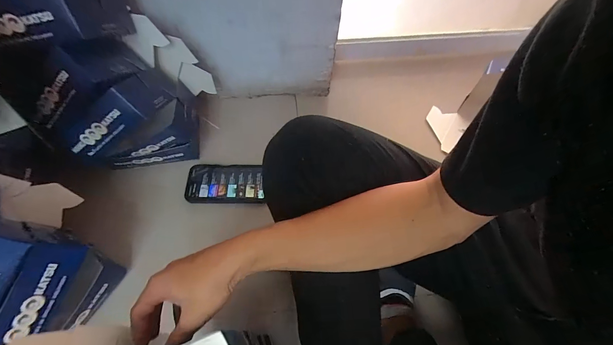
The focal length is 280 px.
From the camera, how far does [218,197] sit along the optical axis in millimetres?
543

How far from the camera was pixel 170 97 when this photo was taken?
0.512 metres

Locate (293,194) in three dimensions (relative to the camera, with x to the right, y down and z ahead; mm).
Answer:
(-18, 30, 376)

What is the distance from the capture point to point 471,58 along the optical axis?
79.3 centimetres

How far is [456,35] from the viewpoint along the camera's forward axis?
2.468 ft

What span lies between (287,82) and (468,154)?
1.625 ft

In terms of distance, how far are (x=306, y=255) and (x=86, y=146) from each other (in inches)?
17.00

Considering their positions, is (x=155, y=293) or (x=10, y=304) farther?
(x=10, y=304)

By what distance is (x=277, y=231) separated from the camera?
285mm

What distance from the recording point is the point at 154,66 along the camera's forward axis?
0.492 meters

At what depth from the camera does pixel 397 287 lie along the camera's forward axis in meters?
0.415

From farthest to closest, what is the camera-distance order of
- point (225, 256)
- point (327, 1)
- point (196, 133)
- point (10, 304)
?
point (196, 133) → point (327, 1) → point (10, 304) → point (225, 256)

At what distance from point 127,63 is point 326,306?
49.3cm

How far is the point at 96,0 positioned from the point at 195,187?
0.325m

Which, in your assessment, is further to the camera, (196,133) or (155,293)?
(196,133)

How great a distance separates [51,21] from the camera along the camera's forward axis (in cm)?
35.4

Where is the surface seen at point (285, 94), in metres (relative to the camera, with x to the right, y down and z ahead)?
(-0.054, -0.196, 0.696)

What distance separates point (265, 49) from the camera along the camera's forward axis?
56.2 cm

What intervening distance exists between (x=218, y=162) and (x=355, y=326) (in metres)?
0.432

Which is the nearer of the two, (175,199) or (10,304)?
(10,304)

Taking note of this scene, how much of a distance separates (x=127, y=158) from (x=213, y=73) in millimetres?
256

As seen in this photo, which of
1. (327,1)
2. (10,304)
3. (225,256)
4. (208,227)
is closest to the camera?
(225,256)

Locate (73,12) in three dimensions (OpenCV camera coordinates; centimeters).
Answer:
(-30.4, -20.8, 36.1)
